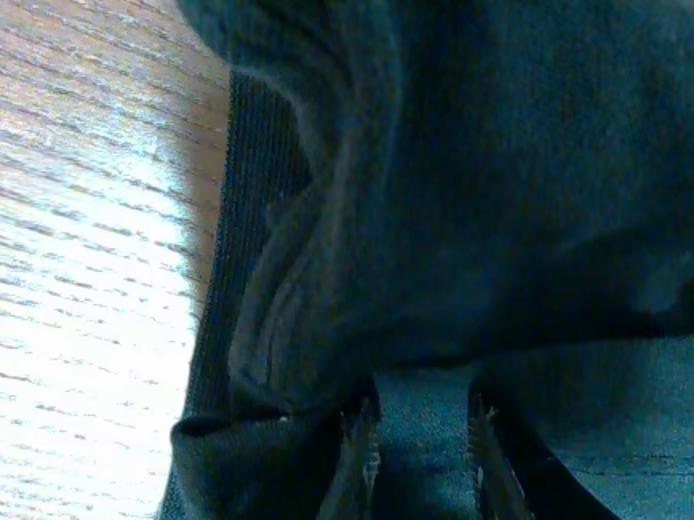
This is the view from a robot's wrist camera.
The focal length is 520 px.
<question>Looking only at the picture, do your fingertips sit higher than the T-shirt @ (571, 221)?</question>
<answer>No</answer>
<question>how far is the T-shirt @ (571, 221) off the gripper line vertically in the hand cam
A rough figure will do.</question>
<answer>Up 4 centimeters</answer>
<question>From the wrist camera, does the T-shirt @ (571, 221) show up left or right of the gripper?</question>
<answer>Right</answer>
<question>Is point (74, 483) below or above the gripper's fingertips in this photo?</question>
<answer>Below</answer>
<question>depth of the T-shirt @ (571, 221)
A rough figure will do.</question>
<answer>About 9 centimeters</answer>
